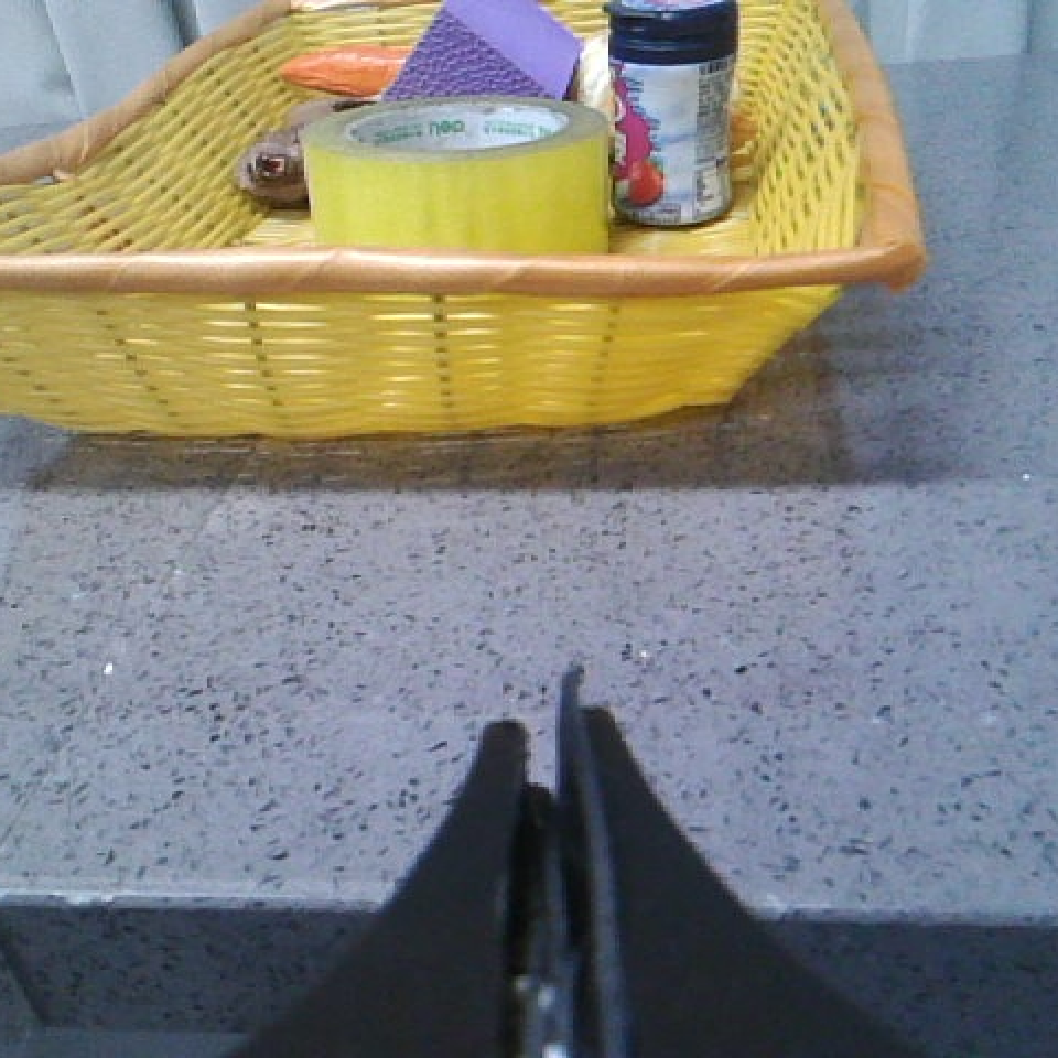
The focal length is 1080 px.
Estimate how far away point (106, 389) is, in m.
0.300
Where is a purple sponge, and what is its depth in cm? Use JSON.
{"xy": [483, 45], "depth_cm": 43.7}
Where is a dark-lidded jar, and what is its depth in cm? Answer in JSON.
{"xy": [671, 106], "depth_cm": 40.5}
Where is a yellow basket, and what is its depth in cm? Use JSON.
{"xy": [386, 331], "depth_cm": 26.9}
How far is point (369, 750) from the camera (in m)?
0.211
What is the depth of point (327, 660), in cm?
23.4
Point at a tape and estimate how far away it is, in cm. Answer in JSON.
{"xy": [461, 175], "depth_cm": 35.2}
